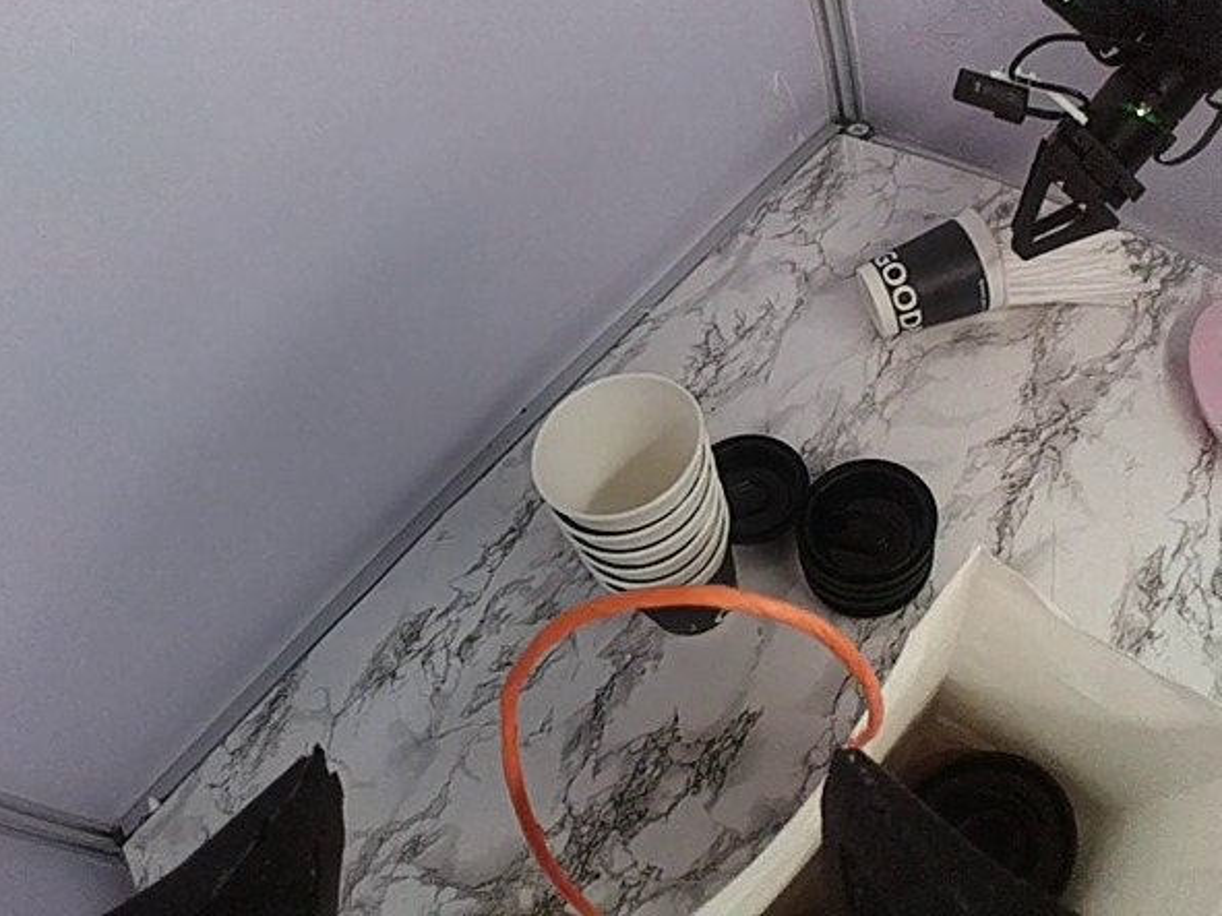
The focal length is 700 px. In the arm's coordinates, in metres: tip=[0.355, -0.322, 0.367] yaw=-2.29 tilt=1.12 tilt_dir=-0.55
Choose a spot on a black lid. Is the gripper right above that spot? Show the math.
Black lid: at (764, 476)
Spot straight below the gripper: (780, 860)
Offset right in the image ~ 0.023 m (measured in the arm's xy plane; from this camera angle, the point appears left of the landing spot)
Offset up in the image ~ 0.273 m
Image right, in the arm's axes = (cos(yaw), sin(yaw)) = (cos(-2.29), sin(-2.29)) = (-0.659, -0.752)
Image up, in the arm's axes = (-sin(yaw), cos(yaw)) = (0.752, -0.659)
Move = offset right * image right + offset up * image up = 0.023 * (-0.659, -0.752) + 0.273 * (0.752, -0.659) = (0.190, -0.197) m
New position = tip + move = (0.355, -0.322) + (0.190, -0.197) = (0.545, -0.519) m
Length of the move = sqrt(0.190**2 + (-0.197)**2) = 0.274 m
Lined up (within 0.02 m)? 0.274 >= 0.02, so no
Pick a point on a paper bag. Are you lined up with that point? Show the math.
Paper bag: at (999, 673)
Spot straight below the gripper: (780, 860)
Offset right in the image ~ 0.103 m
Offset up in the image ~ 0.045 m
Image right, in the arm's axes = (cos(yaw), sin(yaw)) = (cos(-2.29), sin(-2.29)) = (-0.659, -0.752)
Image up, in the arm's axes = (-sin(yaw), cos(yaw)) = (0.752, -0.659)
Move = offset right * image right + offset up * image up = 0.103 * (-0.659, -0.752) + 0.045 * (0.752, -0.659) = (-0.034, -0.107) m
New position = tip + move = (0.355, -0.322) + (-0.034, -0.107) = (0.321, -0.429) m
Length of the move = sqrt((-0.034)**2 + (-0.107)**2) = 0.112 m
Lined up (within 0.02 m)? 0.112 >= 0.02, so no
